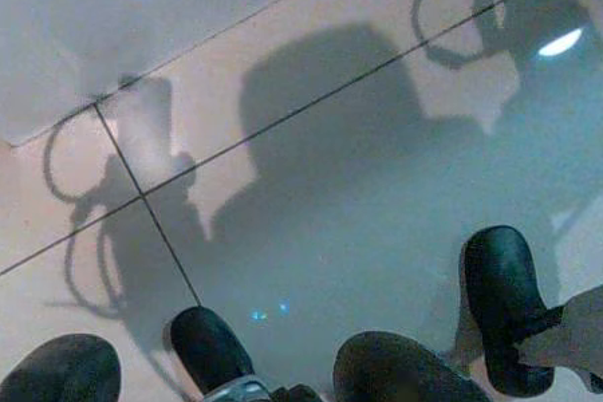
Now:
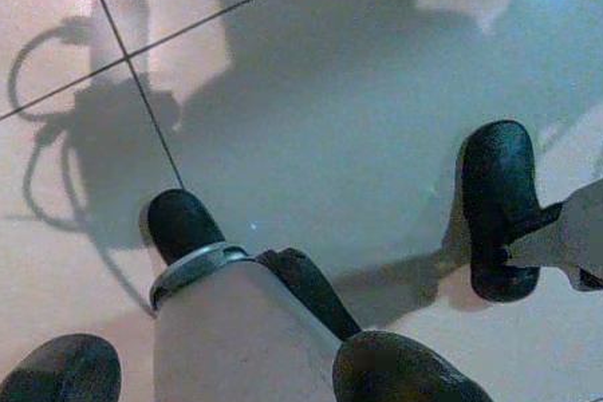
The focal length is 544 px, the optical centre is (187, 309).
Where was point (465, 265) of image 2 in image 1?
[480, 361]
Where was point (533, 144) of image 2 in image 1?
[531, 248]
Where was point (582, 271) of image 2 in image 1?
[591, 374]
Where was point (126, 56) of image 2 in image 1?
[142, 195]
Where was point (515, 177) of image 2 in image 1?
[517, 279]
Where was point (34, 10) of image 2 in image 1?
[59, 160]
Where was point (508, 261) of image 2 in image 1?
[520, 360]
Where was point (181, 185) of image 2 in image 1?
[200, 303]
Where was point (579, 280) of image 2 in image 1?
[590, 382]
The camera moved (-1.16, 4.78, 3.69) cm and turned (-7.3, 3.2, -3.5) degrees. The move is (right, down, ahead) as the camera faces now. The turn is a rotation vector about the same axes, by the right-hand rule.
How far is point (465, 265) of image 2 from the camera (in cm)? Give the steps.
Same point in image 1: (480, 361)
Lens distortion: small
Corrected for the turn = (480, 361) rotated by (7.3, -3.2, 3.5) degrees = (439, 307)
Shift in y = 307 - 265 = 42 px
Pixels from centre = 307 - 309 = -2 px
Depth = (focal length * move down - pixels from centre * move ahead) / shift = (544 * 4.78 - (-2) * 3.69) / 42 = (2600.32 - (-7.38)) / 42 = 2607.7 / 42 = 62.1 cm
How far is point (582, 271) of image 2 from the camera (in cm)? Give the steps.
Same point in image 1: (591, 374)
Lens distortion: small
Corrected for the turn = (591, 374) rotated by (7.3, -3.2, 3.5) degrees = (540, 326)
Shift in y = 326 - 271 = 55 px
Pixels from centre = 326 - 309 = 17 px
Depth = (focal length * move down - pixels from centre * move ahead) / shift = (544 * 4.78 - 17 * 3.69) / 55 = (2600.32 - 62.73) / 55 = 2537.59 / 55 = 46.1 cm
